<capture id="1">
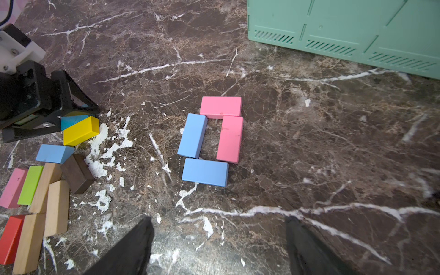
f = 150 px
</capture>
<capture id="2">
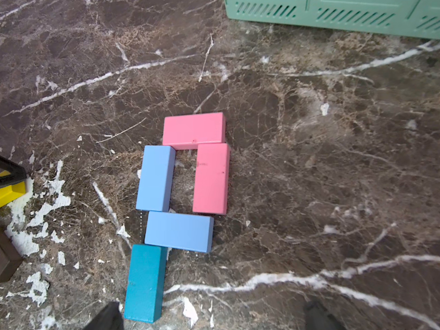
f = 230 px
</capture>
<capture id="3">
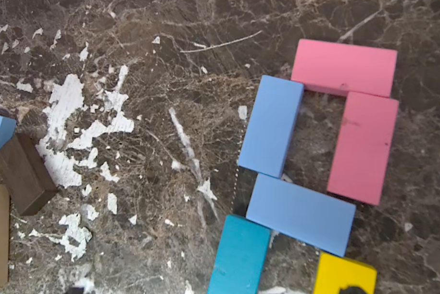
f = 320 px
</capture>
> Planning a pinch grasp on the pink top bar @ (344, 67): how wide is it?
approximately 1.2 inches
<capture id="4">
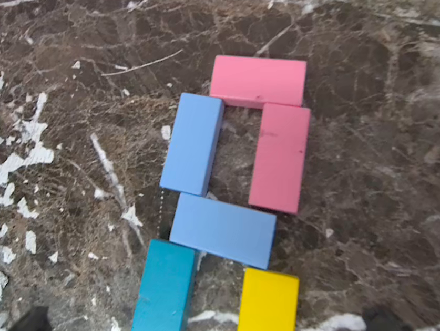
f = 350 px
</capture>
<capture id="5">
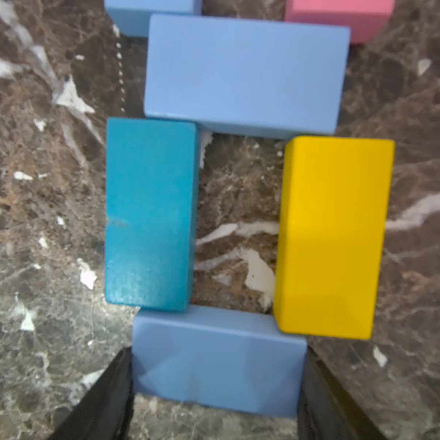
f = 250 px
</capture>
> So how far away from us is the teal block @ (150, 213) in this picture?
approximately 3.3 inches
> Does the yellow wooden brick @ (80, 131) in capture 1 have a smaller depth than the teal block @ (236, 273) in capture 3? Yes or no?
no
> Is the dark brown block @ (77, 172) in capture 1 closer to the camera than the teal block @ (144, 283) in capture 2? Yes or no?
no
